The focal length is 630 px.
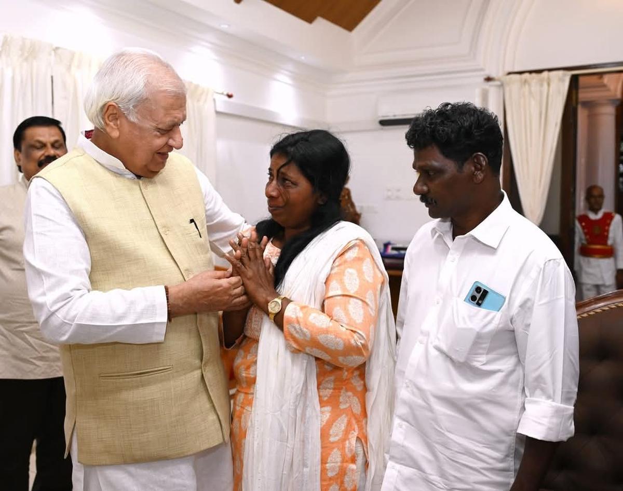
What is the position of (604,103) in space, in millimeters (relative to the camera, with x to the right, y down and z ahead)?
(4382, -2127, 9430)

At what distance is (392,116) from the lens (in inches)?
276

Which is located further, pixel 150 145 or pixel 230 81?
pixel 230 81

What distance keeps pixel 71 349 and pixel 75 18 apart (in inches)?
129

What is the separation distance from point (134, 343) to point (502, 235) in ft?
3.10

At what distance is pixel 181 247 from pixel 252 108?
4.52m

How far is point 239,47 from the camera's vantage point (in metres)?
5.77

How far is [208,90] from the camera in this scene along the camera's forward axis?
205 inches

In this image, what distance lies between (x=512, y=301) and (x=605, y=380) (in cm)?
67

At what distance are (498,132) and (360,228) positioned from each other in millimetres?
483

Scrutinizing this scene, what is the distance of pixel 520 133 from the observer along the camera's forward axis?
20.9ft

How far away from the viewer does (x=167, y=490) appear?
1.65 m

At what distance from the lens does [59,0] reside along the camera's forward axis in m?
4.06

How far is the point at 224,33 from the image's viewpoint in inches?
213

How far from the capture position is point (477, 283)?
1.46 metres

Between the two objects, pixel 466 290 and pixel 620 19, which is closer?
pixel 466 290

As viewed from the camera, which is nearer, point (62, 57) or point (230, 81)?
point (62, 57)

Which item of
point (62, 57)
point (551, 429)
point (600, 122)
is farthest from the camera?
point (600, 122)

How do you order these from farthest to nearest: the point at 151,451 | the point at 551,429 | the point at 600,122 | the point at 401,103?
the point at 600,122 → the point at 401,103 → the point at 151,451 → the point at 551,429

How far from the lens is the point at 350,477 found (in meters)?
1.72

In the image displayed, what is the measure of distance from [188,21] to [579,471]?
434cm

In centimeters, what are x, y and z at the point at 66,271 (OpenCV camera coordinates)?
(-58, 6, 149)

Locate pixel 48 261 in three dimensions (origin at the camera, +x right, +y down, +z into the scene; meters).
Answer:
(-0.62, 0.04, 1.48)
